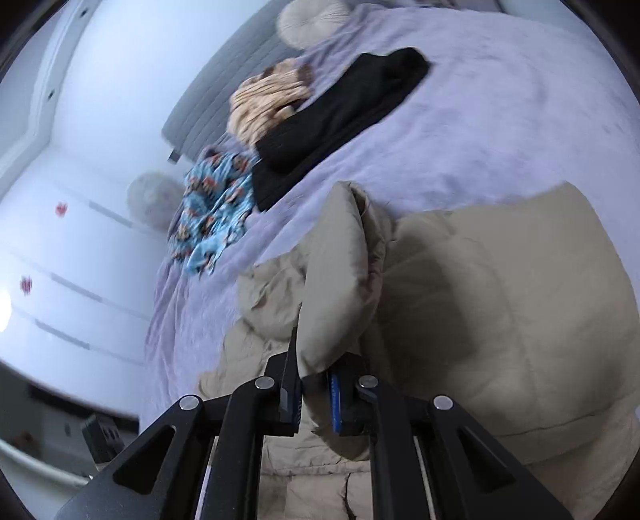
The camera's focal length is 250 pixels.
(1) Say the depth of point 107,221. (Unit: centimeters) Just the number.
Solution: 149.7
(2) Where in the image do you see the jacket, and how far from the camera (in centimeters)? It may not be in the frame, in which case answer 'unknown'.
Solution: 499,304, 13.1 centimeters
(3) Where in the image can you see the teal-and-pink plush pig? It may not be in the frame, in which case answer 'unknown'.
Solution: unknown
(4) For this image, is point 484,240 less than 7 centimeters away from the camera? Answer yes or no.
Solution: No
